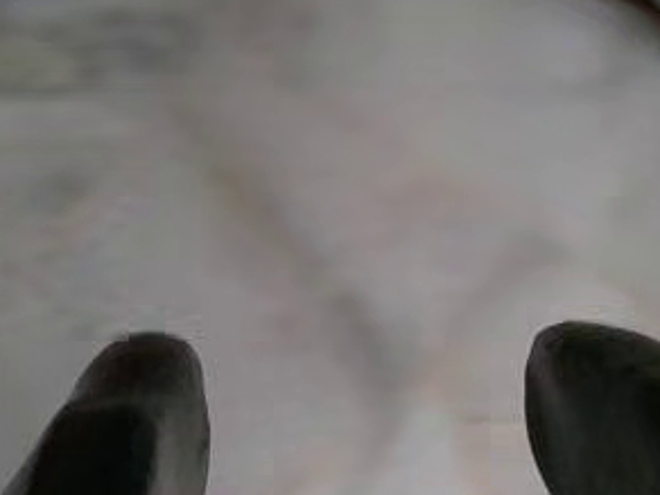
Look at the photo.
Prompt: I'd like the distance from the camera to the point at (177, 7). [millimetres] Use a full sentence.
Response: From where the picture was taken, the point at (177, 7) is about 822 mm away.

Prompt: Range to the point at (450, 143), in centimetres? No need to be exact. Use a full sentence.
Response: Measured from the camera, the point at (450, 143) is 79 cm away.

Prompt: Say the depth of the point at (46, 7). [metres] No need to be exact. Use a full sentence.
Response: The distance from the camera to the point at (46, 7) is 0.82 m.

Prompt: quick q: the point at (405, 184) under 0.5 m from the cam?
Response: no

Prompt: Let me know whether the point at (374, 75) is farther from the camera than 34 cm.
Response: yes

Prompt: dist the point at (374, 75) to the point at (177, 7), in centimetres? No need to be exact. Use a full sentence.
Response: A straight line from the point at (374, 75) to the point at (177, 7) would be 19 cm long.

